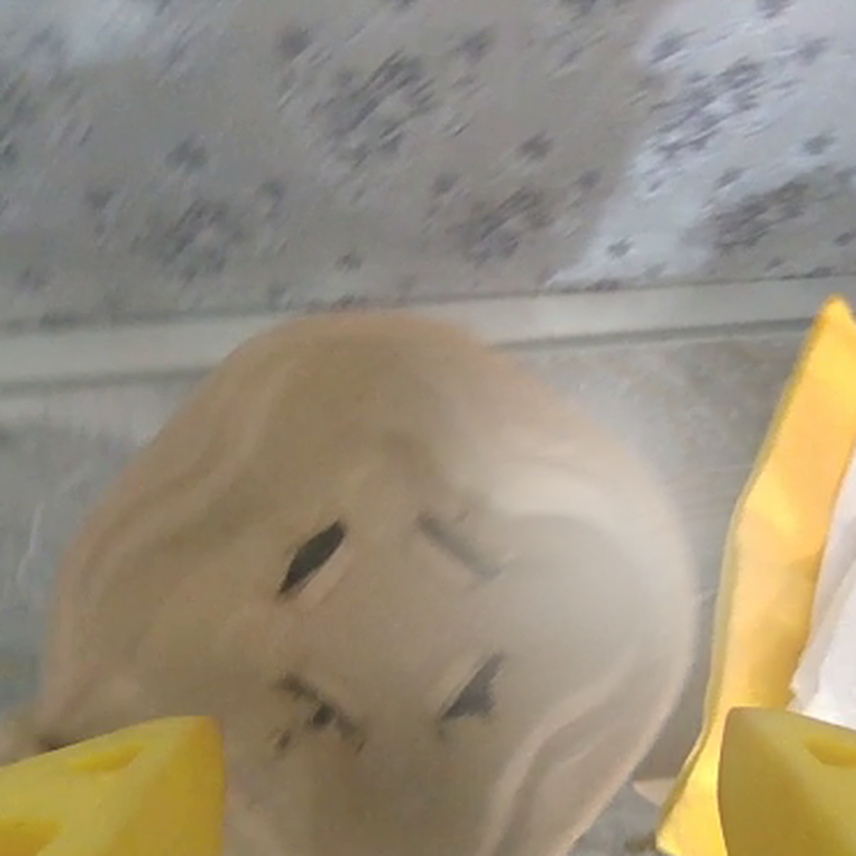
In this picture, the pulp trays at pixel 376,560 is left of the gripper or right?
left

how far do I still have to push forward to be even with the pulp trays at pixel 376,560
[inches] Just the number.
3.5

